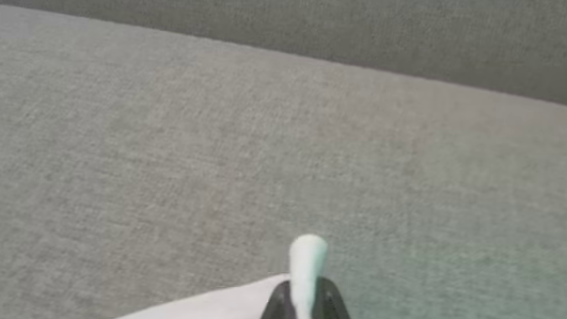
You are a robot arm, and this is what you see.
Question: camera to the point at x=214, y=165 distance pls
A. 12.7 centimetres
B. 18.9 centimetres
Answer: A.

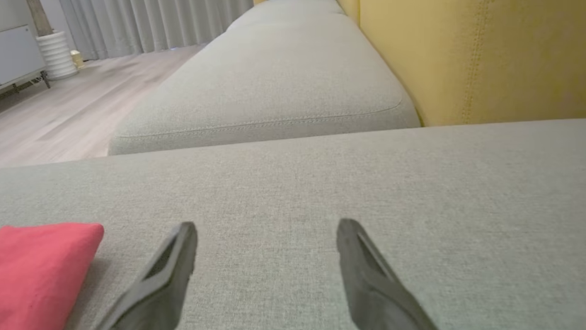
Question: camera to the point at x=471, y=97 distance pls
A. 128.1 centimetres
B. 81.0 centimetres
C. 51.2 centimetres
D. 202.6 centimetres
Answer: C.

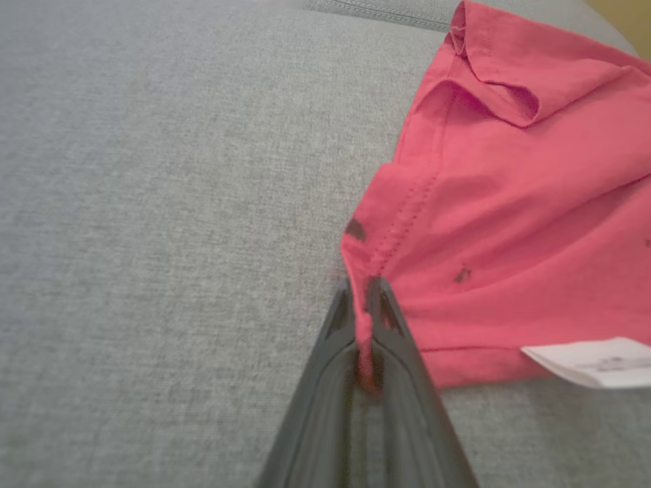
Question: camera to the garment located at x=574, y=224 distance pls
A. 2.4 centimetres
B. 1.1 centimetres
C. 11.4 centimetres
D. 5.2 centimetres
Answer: C.

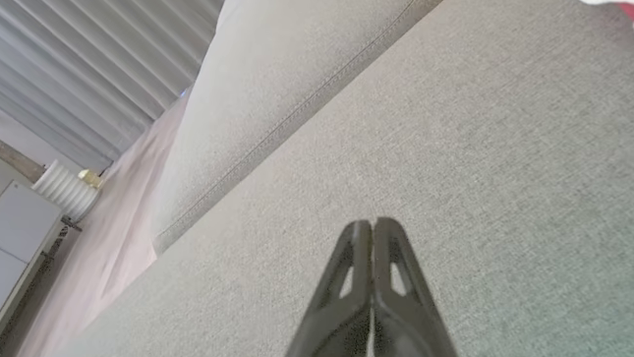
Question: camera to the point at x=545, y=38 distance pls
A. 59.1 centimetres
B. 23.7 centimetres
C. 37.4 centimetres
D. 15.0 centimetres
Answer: B.

